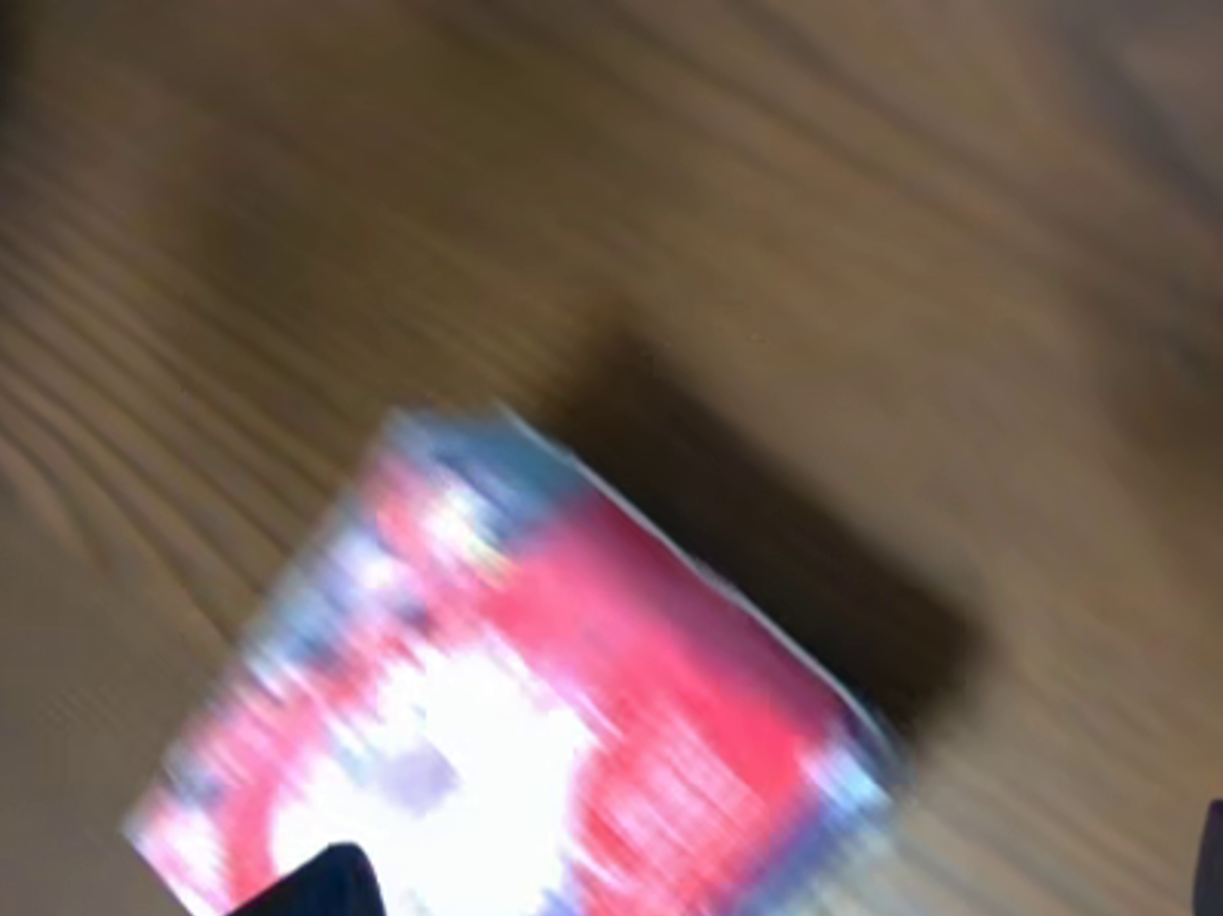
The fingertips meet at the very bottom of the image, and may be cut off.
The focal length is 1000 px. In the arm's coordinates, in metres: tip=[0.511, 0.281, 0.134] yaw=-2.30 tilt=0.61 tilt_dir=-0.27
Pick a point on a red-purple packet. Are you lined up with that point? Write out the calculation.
Red-purple packet: at (513, 706)
Going straight down, the gripper lands at: (941, 762)
Gap right in the picture ≈ -0.074 m
Gap up in the picture ≈ 0.014 m
Picture right, in the arm's axes = (cos(yaw), sin(yaw)) = (cos(-2.30), sin(-2.30)) = (-0.666, -0.746)
Picture up, in the arm's axes = (-sin(yaw), cos(yaw)) = (0.746, -0.666)
Move = gap right × picture right + gap up × picture up = -0.074 × (-0.666, -0.746) + 0.014 × (0.746, -0.666) = (0.060, 0.046) m
Goal = tip + move = (0.511, 0.281) + (0.060, 0.046) = (0.571, 0.327) m
Distance to move = √(0.060² + 0.046²) = 0.076 m
Lined up (within 0.02 m)? 0.076 ≥ 0.02, so no
